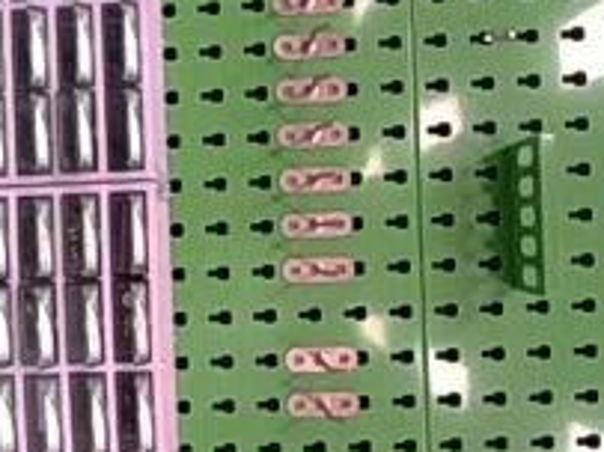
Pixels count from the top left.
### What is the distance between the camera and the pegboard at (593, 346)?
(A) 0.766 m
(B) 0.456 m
(A)

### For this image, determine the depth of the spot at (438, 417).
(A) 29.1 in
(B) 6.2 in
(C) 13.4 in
(A)

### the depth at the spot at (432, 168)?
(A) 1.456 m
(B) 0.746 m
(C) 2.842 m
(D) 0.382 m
(B)

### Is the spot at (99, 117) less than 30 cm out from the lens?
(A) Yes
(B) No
(B)

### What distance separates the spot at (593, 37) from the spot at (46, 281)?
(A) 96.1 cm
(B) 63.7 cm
(B)

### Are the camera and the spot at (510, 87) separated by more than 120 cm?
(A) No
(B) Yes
(A)

